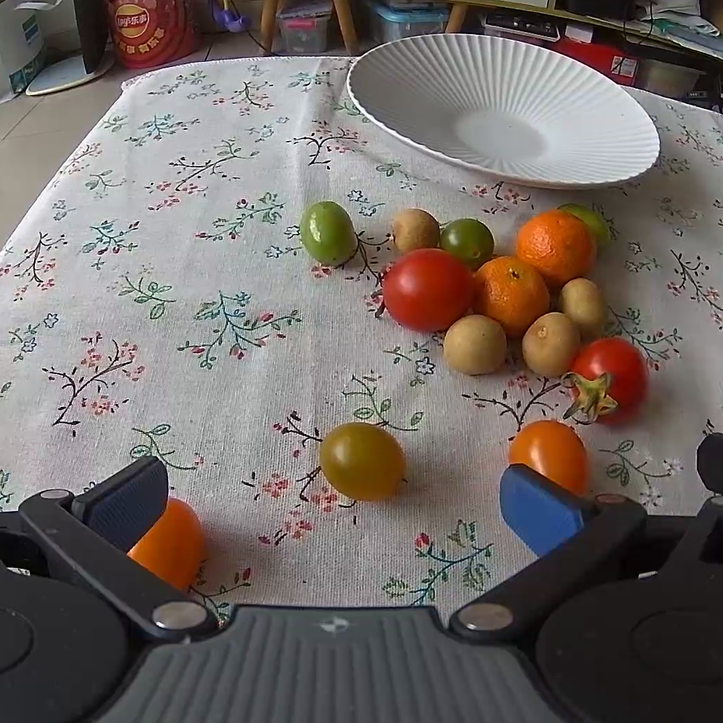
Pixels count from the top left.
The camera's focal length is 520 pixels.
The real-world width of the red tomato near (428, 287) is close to four centimetres.
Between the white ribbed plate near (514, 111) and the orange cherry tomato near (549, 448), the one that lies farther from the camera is the white ribbed plate.
